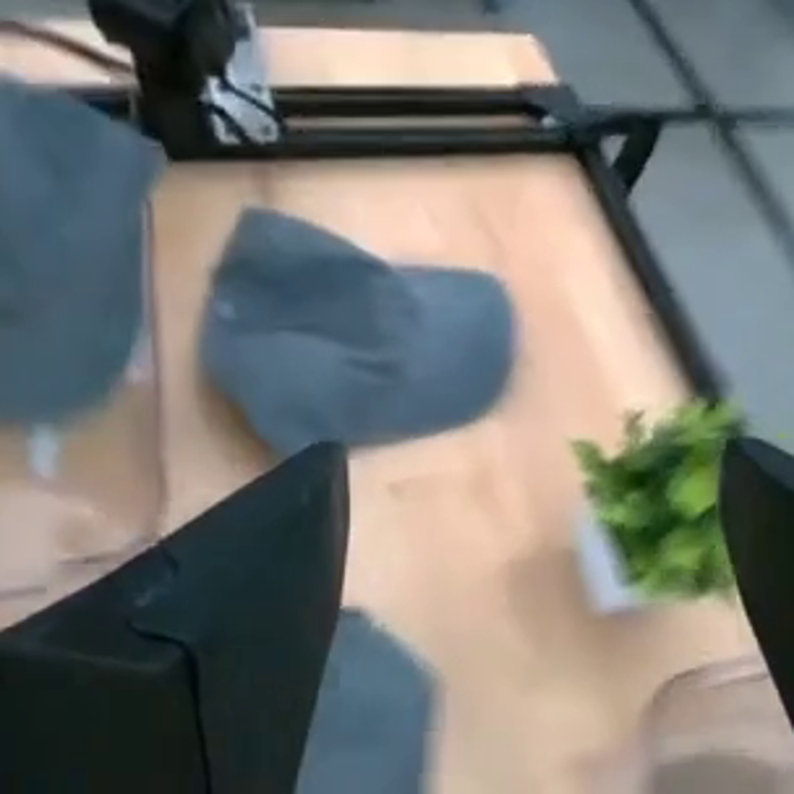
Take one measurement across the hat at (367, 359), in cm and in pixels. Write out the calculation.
Real size ≈ 21.0 cm
Edge pixels: (208, 312), (496, 397)
Size in pixels = √((496 - 208)² + (397 - 312)²) = 300 px
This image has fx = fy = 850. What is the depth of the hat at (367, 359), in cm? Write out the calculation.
Depth = focal length × real size / size in pixels = 850 × 21.0 / 300 = 59.5 cm
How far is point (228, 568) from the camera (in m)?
0.070
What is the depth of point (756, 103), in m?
2.596
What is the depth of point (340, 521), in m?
0.098
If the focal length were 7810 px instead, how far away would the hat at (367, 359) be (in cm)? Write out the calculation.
Depth = focal length × real size / size in pixels = 7810 × 21.0 / 300 = 546.7 cm
